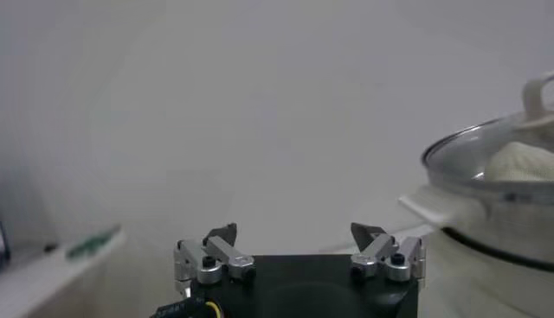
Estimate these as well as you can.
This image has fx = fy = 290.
Depth-wise, which is further back, the spot at pixel <42, 293> or the spot at pixel <467, 106>?
Options: the spot at pixel <467, 106> | the spot at pixel <42, 293>
the spot at pixel <467, 106>

Which is the far one, the spot at pixel <469, 71> or the spot at pixel <440, 248>?
Options: the spot at pixel <469, 71> | the spot at pixel <440, 248>
the spot at pixel <469, 71>

Quick one: depth of the spot at pixel <502, 79>?
Options: 33.8 cm | 173.0 cm | 100.4 cm | 58.3 cm
58.3 cm

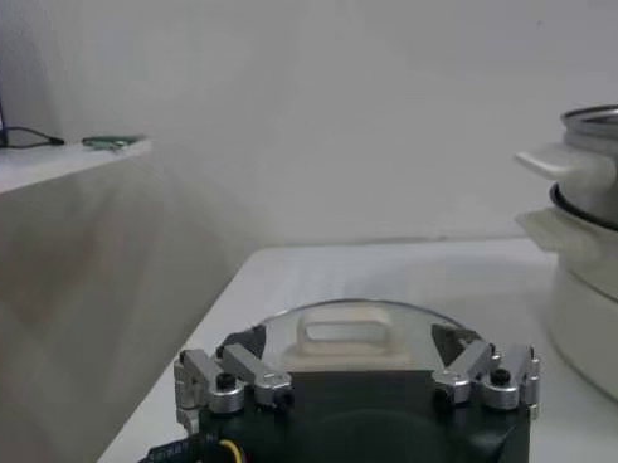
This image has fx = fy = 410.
Depth-wise, which is further back, the spot at pixel <534, 145> or the spot at pixel <84, 393>?
Options: the spot at pixel <534, 145> | the spot at pixel <84, 393>
the spot at pixel <84, 393>

Which is the far one, the spot at pixel <140, 307> or the spot at pixel <530, 337>?
Options: the spot at pixel <140, 307> | the spot at pixel <530, 337>
the spot at pixel <140, 307>

Quick one: depth of the spot at pixel <97, 313>?
Options: 160.2 cm | 84.4 cm | 304.1 cm | 577.2 cm
84.4 cm

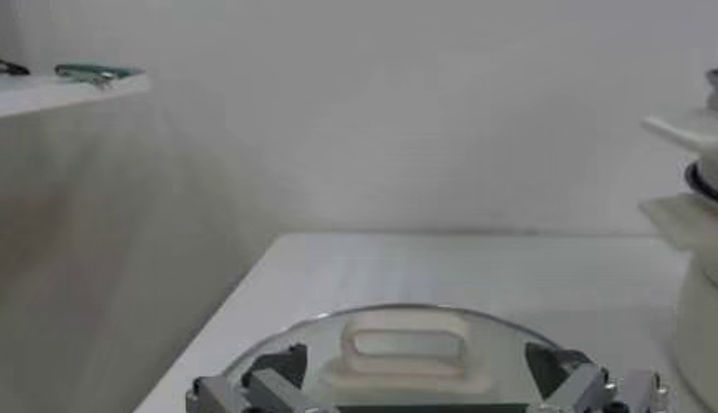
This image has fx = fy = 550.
Depth-wise, which is further back, the spot at pixel <206, 53> or the spot at pixel <717, 201>?
Options: the spot at pixel <717, 201> | the spot at pixel <206, 53>
the spot at pixel <206, 53>

Which is the far one, the spot at pixel <33, 383> or the spot at pixel <685, 115>?
Options: the spot at pixel <685, 115> | the spot at pixel <33, 383>
the spot at pixel <33, 383>

Quick one: depth of the spot at pixel <14, 294>?
Options: 82.4 cm | 51.5 cm
82.4 cm

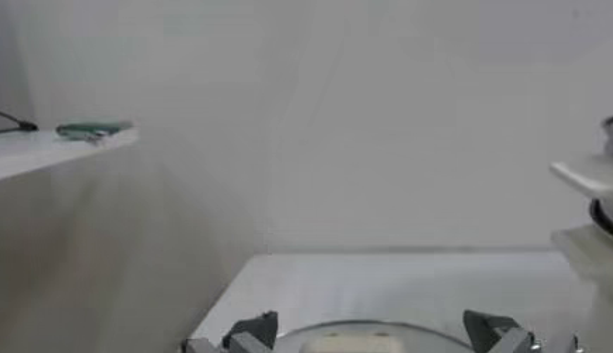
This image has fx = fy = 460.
Depth-wise, which is further back, the spot at pixel <100, 335> or the spot at pixel <492, 123>?
Options: the spot at pixel <100, 335> | the spot at pixel <492, 123>
the spot at pixel <100, 335>

Which is the far one, the spot at pixel <354, 260> or the spot at pixel <31, 287>?
Options: the spot at pixel <31, 287> | the spot at pixel <354, 260>
the spot at pixel <31, 287>

Quick one: depth of the spot at pixel <353, 89>?
Options: 134.1 cm | 65.3 cm
65.3 cm

